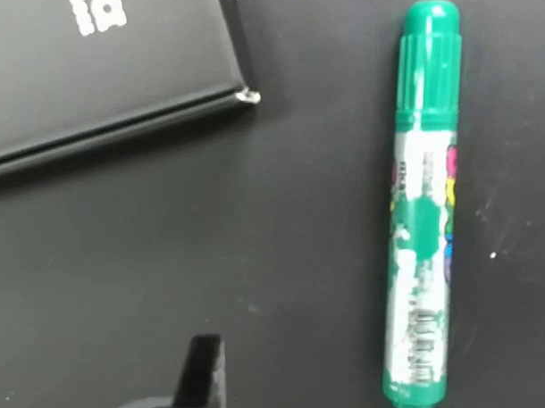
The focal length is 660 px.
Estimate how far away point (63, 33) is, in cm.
16.1
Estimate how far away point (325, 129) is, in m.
0.197
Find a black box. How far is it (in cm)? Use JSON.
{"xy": [18, 94], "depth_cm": 16.6}
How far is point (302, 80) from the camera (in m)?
0.193
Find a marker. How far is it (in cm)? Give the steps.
Pixel: (422, 228)
Endpoints: (390, 205), (453, 208)
Size in pixels = sqrt((453 - 390)^2 + (208 - 205)^2) = 63 px
Physical size: about 1.8 cm
Depth = focal length * physical size / size in pixels = 660 * 1.8 / 63 = 18.9 cm
